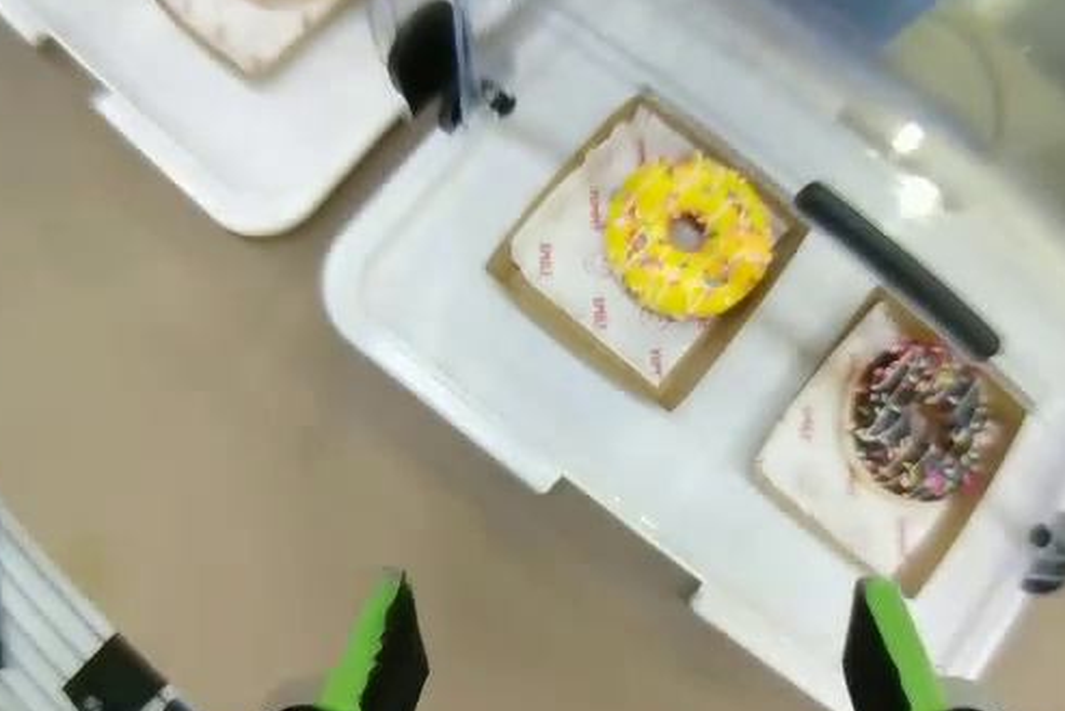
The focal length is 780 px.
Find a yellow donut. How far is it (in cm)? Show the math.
Position in the image: (679, 282)
Edges: (630, 177), (746, 293)
Size in the image = √((746 − 630)² + (293 − 177)²) = 164 px
Real size ≈ 9.2 cm
Distance = focal length × real size / size in the image = 780 × 9.2 / 164 = 43.8 cm
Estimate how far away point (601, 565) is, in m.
0.434
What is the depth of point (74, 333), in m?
0.426
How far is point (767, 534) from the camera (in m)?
0.436
